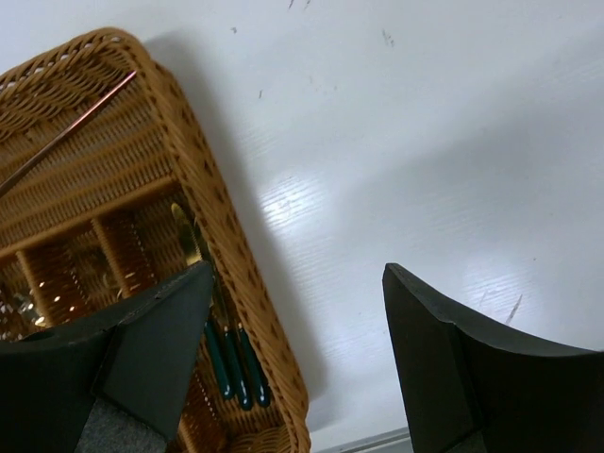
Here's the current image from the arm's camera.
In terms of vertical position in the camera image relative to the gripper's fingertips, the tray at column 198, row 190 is further up.
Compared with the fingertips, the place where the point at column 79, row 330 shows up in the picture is lower.
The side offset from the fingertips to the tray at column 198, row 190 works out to 3.1 inches to the left.
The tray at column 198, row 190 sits 11.1 inches from the camera.
